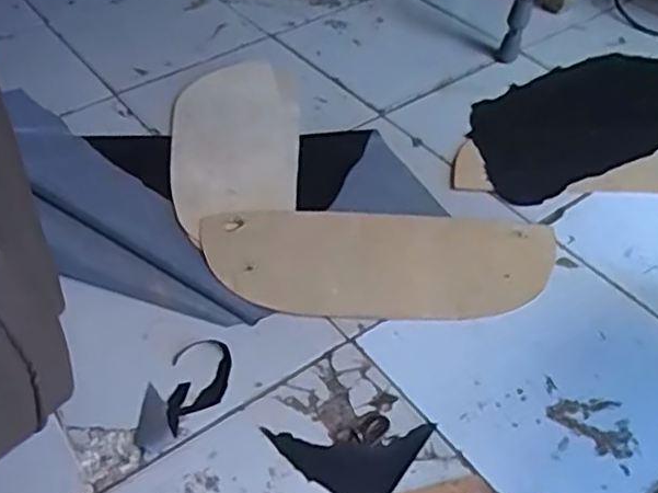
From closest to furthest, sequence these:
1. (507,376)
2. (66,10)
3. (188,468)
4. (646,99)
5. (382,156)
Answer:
(188,468)
(507,376)
(382,156)
(646,99)
(66,10)

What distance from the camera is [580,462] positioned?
26.84 inches

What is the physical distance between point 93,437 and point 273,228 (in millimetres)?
327

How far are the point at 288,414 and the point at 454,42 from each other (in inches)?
31.21

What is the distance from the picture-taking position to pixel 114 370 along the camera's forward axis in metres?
0.747

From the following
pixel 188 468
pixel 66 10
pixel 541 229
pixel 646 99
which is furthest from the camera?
pixel 66 10

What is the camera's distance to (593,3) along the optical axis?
4.180ft

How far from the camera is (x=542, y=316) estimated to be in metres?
0.800

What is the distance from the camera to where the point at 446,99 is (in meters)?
1.077

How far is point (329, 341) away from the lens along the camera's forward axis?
2.529ft

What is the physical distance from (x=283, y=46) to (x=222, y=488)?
78.6 cm

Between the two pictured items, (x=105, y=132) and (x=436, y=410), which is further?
(x=105, y=132)

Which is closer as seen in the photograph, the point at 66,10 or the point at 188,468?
the point at 188,468

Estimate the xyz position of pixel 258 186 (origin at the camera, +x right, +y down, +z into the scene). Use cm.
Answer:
(-9.2, -7.8, 91.5)

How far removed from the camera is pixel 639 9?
49.05 inches

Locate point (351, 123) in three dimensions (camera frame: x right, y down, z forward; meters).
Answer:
(0.034, -0.187, 1.061)

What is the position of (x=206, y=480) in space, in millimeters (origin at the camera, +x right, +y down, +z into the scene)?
(-115, 219, 662)

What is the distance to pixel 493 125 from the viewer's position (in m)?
1.042

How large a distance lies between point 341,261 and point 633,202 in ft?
1.294

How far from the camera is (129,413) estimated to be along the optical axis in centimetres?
70.8

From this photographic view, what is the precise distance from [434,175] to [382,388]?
0.334 meters

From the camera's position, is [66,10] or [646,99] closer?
[646,99]

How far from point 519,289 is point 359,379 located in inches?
8.79
